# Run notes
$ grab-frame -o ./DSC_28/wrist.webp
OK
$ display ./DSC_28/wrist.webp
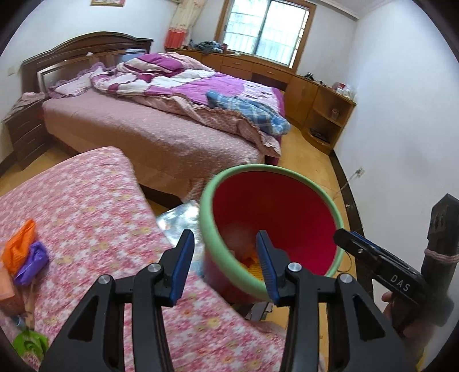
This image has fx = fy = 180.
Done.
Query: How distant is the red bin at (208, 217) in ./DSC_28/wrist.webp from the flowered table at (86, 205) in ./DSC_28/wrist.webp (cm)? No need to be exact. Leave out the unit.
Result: 19
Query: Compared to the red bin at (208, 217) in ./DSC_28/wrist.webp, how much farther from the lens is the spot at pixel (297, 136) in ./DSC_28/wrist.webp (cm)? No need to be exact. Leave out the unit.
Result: 196
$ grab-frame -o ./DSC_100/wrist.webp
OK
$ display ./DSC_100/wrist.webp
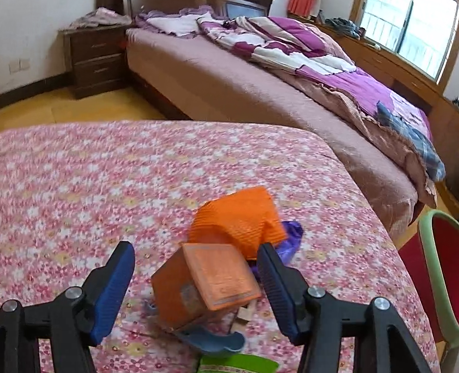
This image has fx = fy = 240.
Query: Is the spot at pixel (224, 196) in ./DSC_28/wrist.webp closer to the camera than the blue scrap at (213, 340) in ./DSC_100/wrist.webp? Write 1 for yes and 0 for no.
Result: 0
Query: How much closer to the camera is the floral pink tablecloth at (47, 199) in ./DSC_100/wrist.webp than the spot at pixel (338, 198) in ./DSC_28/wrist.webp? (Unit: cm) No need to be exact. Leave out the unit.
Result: 117
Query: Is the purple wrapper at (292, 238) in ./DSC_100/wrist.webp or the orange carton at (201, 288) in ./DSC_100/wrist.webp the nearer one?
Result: orange carton
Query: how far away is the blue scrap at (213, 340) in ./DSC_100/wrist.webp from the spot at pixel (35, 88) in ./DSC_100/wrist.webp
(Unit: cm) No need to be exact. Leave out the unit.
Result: 204
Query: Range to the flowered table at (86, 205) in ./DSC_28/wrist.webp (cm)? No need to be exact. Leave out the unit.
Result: 20
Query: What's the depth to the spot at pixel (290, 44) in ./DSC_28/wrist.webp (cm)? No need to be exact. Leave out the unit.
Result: 219
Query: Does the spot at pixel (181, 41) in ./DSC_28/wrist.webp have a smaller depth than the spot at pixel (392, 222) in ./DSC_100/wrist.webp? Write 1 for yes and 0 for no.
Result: 0
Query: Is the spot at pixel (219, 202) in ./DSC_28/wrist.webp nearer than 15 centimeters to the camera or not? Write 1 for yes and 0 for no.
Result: 0
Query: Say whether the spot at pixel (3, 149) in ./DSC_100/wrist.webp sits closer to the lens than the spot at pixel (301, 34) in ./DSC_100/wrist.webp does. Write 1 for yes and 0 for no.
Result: 1
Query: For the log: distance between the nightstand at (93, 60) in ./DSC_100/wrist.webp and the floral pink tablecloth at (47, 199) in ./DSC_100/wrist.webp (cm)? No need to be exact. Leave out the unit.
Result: 154
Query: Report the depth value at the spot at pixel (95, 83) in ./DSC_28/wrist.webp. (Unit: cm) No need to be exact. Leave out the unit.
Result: 102
